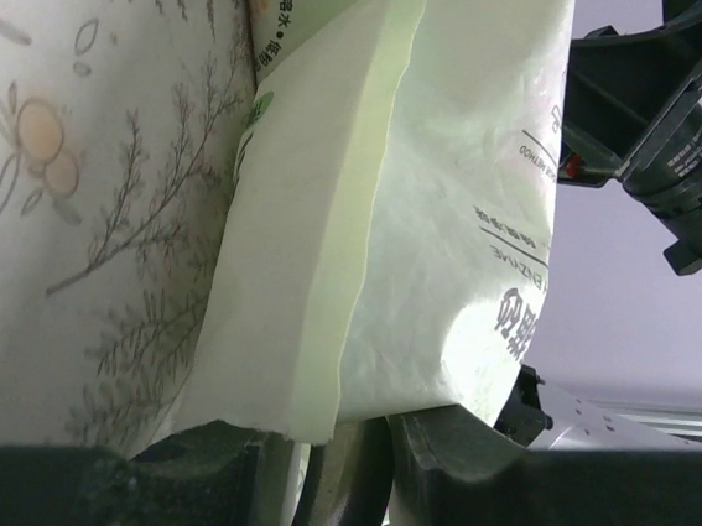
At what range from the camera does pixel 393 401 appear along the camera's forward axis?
0.093 metres

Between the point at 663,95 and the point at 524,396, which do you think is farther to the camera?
the point at 524,396

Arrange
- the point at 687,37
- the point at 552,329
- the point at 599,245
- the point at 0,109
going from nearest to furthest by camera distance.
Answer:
the point at 0,109 < the point at 687,37 < the point at 599,245 < the point at 552,329

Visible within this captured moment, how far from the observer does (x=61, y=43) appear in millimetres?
90

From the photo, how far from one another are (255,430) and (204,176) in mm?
88

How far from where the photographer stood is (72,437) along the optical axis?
0.096 metres

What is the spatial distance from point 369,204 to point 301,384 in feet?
0.113

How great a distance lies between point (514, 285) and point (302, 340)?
0.046 metres

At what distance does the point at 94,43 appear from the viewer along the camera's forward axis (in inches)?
3.90

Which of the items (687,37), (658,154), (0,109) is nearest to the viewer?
(0,109)

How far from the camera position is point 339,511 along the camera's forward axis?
9.3 centimetres

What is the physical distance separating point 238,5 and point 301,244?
0.109 meters

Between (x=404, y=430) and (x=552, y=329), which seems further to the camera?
(x=552, y=329)

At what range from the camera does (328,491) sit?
9.7cm

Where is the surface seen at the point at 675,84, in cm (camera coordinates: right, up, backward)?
(15.8, 8.7, -25.9)

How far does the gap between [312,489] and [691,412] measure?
882 mm

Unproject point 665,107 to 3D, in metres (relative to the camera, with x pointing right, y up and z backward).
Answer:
(0.152, 0.075, -0.256)

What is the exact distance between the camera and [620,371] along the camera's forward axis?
2.549 ft

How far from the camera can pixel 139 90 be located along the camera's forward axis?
11.5 cm

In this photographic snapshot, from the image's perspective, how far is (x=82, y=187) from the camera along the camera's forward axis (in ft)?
0.319

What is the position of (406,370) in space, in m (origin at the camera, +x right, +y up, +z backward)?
(0.010, -0.019, -0.093)

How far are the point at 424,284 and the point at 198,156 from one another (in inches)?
3.18

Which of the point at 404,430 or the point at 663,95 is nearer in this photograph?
the point at 404,430
